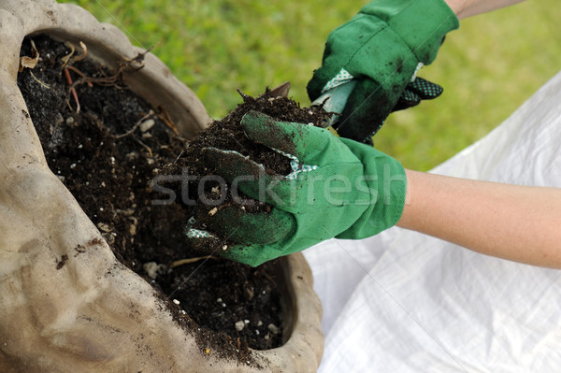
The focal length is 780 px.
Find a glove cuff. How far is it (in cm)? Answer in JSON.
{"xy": [382, 190], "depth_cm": 80.9}
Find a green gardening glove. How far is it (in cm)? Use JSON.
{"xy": [307, 192], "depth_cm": 75.3}
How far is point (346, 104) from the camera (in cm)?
92.4
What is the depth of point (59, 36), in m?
0.842
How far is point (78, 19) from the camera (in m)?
0.839
